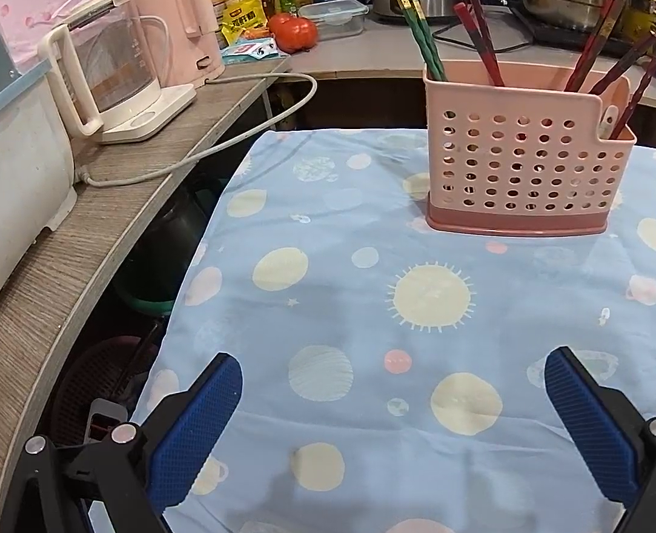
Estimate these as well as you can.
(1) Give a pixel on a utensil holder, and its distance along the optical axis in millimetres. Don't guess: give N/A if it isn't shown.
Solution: <528, 165>, 257 millimetres
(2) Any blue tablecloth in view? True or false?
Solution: True
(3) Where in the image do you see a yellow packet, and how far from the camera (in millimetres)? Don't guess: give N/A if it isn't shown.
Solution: <241, 22>, 702 millimetres
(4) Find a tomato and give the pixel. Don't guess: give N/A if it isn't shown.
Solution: <294, 31>
